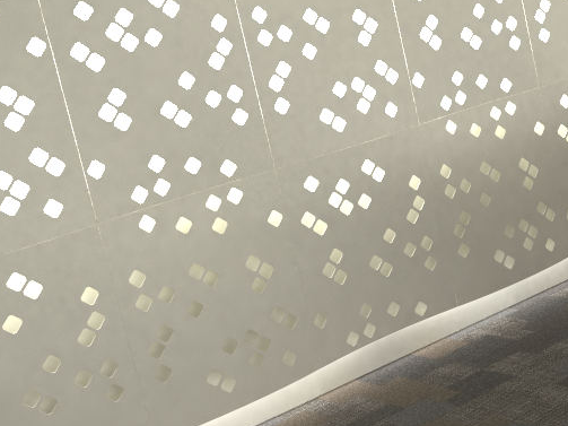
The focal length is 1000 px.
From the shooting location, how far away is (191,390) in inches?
115

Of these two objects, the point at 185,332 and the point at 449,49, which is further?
the point at 449,49

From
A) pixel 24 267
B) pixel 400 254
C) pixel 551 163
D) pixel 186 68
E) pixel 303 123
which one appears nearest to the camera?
pixel 24 267

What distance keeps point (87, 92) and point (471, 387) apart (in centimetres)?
142

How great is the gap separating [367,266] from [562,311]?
76 cm

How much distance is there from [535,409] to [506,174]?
1099 millimetres

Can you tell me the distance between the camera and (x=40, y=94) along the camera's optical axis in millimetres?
2693

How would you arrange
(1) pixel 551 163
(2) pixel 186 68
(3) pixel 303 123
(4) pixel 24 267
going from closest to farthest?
(4) pixel 24 267 → (2) pixel 186 68 → (3) pixel 303 123 → (1) pixel 551 163

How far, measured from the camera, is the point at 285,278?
3.11 m

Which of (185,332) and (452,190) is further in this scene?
(452,190)

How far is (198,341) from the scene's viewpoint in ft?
9.67

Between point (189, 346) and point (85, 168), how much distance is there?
1.97 feet

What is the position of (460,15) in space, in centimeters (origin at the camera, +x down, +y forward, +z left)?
(-69, 347, -62)

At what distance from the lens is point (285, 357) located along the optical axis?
319 cm

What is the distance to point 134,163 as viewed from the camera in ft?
9.35

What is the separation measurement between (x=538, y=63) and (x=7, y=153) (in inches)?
78.8

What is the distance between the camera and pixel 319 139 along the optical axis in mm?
3150

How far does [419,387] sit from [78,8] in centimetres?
153

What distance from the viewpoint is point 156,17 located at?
2851 millimetres

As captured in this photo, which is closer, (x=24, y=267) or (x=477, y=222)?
(x=24, y=267)

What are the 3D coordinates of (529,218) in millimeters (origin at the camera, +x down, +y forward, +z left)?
(20, 3655, -899)

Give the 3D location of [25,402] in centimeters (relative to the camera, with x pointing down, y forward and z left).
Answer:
(51, 275, 70)

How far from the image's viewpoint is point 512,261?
3705mm
